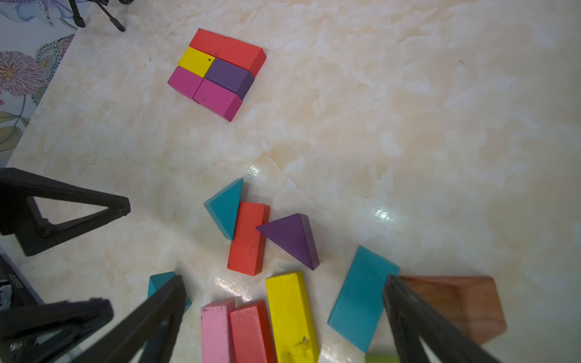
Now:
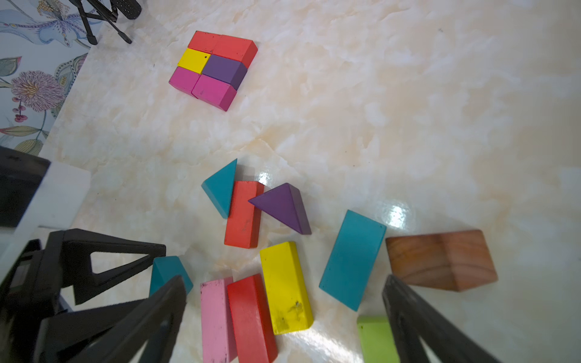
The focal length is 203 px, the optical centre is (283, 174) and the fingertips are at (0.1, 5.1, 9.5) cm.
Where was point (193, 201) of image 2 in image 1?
[193, 215]
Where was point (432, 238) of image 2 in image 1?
[448, 288]
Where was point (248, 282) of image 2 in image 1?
[252, 310]
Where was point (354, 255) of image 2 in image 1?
[365, 292]
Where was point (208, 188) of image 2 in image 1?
[210, 207]
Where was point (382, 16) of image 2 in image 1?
[401, 39]
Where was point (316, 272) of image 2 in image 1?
[324, 305]
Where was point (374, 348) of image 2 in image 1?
out of view
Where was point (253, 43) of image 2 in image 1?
[262, 50]
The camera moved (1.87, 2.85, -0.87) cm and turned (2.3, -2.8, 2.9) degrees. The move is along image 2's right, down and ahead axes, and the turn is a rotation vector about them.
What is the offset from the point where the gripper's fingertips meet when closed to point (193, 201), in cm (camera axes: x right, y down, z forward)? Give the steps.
Match in image 1: (193, 215)
Lens distortion: small
Without the rotation = (193, 215) rotated by (-2.3, 2.8, -2.9) degrees = (206, 227)
Parallax in y = 227 − 201 = 26 px
Pixels from centre = 227 − 174 = 53 px
Depth = (focal length × move down − pixels from centre × move ahead) ÷ parallax = (203 × 2.85 − 53 × (-0.87)) ÷ 26 = (578.55 − (-46.11)) ÷ 26 = 624.66 ÷ 26 = 24.0 cm
Right of the camera ≈ -10.7 cm
Down from the camera ≈ 3.0 cm
From the fingertips = (right, down, depth) − fingertips = (-10.7, 3.0, 24.0) − (0.1, 5.1, 9.5) = (-10.8, -2.1, 14.5) cm
Would the fingertips close on that exact spot? no
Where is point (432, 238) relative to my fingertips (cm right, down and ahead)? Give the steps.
Match in image 1: (448, 288)
Lens distortion: small
Without the rotation = (448, 288) rotated by (-2.3, 2.8, -2.9) degrees = (476, 295)
Parallax in y = 295 − 238 = 57 px
Pixels from centre = 295 − 174 = 121 px
Depth = (focal length × move down − pixels from centre × move ahead) ÷ parallax = (203 × 2.85 − 121 × (-0.87)) ÷ 57 = (578.55 − (-105.27)) ÷ 57 = 683.82 ÷ 57 = 12.0 cm
Right of the camera ≈ 8.8 cm
Down from the camera ≈ 3.6 cm
From the fingertips = (right, down, depth) − fingertips = (8.8, 3.6, 12.0) − (0.1, 5.1, 9.5) = (8.7, -1.5, 2.5) cm
Would the fingertips close on that exact spot? no
